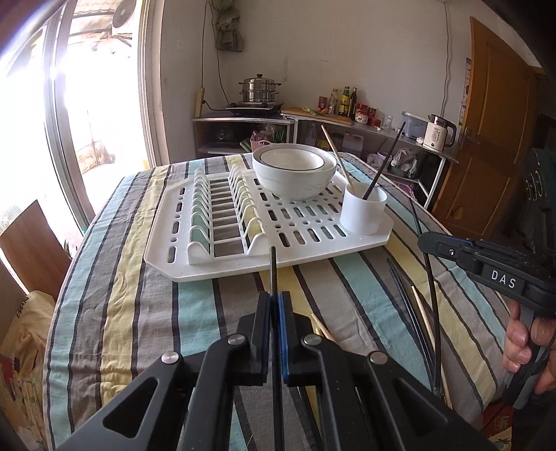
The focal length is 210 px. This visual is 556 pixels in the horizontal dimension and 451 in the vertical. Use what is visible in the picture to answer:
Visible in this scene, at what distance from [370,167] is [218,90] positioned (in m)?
1.477

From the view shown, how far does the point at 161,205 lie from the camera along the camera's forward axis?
356 millimetres

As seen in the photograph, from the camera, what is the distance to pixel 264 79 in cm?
115.0

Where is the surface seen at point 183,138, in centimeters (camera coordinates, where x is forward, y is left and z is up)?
(127.2, 64.4, 73.4)

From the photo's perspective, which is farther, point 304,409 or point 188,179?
point 188,179

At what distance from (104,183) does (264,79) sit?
2.215 meters

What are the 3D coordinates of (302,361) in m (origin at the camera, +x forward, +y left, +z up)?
(0.073, -0.010, -0.046)

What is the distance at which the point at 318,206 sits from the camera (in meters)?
0.385

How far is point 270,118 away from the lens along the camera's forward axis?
3.834 feet

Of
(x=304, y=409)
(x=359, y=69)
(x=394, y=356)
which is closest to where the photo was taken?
(x=304, y=409)

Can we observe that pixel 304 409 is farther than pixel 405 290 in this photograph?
No

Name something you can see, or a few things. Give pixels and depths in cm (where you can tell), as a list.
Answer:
- thin black chopstick (273, 269)
- counter (115, 284): 23.1 cm

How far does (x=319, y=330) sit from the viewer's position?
208mm

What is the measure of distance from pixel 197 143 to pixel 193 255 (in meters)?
1.492

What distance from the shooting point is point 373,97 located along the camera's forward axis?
1.228m

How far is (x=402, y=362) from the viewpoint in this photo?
0.175 meters

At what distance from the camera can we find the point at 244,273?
251mm

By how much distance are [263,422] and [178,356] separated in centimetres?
13.4
